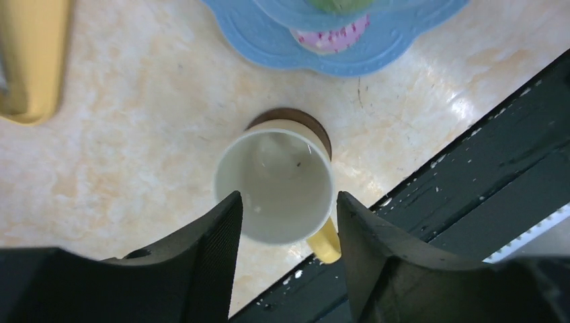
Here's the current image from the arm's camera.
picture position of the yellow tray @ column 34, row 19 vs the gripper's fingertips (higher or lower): Higher.
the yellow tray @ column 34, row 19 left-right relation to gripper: Left.
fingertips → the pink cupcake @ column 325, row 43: 139 mm.
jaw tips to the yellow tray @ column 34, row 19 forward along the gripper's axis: 197 mm.
